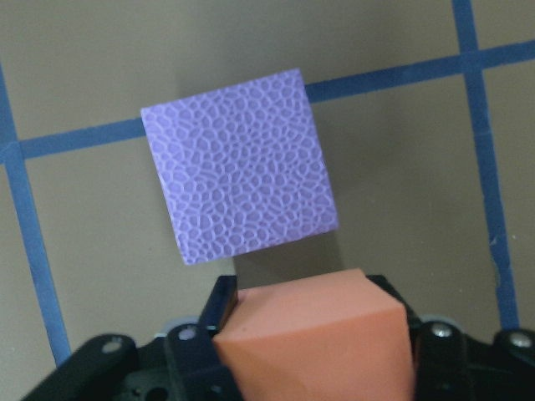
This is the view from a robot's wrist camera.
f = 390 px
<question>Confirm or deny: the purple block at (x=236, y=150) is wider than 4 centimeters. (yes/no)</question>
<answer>yes</answer>
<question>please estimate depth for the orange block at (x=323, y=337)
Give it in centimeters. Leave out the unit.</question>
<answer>10.4</answer>
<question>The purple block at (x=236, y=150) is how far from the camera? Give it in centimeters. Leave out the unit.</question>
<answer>13.7</answer>
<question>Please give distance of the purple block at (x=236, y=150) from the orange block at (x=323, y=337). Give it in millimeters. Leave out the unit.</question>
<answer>69</answer>
